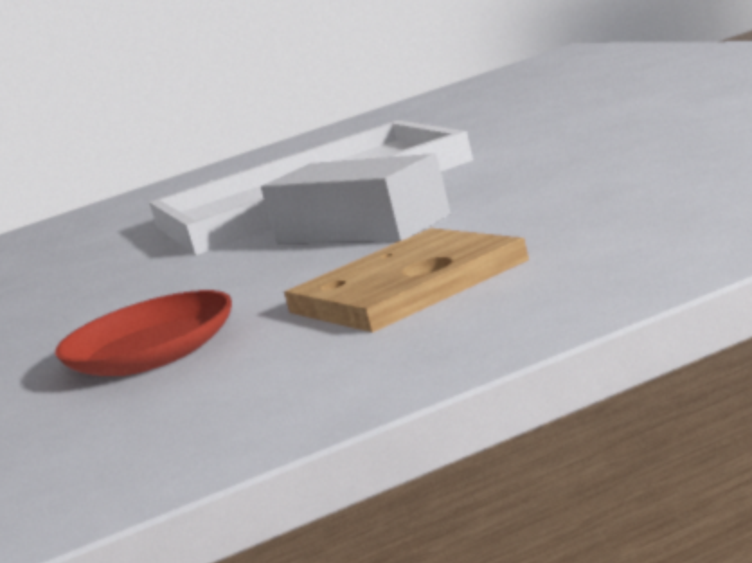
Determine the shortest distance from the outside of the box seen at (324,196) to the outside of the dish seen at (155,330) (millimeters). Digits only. 130
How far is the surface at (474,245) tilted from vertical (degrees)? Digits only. 90
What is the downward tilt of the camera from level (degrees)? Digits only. 16
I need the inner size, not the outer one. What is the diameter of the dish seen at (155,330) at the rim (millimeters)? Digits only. 101
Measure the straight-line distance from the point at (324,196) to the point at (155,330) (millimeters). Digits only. 165
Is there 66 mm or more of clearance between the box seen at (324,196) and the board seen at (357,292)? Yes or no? no
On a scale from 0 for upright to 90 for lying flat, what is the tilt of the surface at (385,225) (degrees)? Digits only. 0
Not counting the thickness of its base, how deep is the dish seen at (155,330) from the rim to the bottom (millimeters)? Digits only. 14
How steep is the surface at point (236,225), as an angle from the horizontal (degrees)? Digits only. 90
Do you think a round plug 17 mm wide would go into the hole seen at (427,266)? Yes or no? yes
